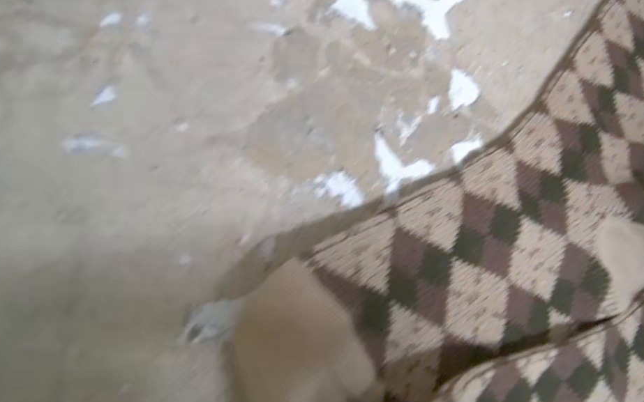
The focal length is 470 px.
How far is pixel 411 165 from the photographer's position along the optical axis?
161 mm

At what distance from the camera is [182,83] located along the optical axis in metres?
0.143

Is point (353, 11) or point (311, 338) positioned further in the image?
point (353, 11)

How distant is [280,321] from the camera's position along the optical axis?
128mm

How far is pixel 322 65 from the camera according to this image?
0.157 meters

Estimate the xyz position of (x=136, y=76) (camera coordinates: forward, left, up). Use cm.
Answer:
(14.0, 4.6, 3.0)

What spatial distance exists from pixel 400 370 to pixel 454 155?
0.074 metres

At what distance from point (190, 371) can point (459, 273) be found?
0.084 meters

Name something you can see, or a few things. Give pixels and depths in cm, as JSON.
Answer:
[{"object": "brown argyle socks", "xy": [527, 258], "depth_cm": 16.3}]

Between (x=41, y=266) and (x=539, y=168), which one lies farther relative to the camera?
(x=539, y=168)

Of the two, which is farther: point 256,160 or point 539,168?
point 539,168

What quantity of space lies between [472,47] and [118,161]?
127 millimetres

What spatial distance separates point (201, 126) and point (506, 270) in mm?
109

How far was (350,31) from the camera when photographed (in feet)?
0.535

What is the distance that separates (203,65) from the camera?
146 mm

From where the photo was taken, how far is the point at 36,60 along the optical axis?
134 mm

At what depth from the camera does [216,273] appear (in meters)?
0.135

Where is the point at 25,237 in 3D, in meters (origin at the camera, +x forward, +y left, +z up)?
(0.126, 0.065, -0.008)
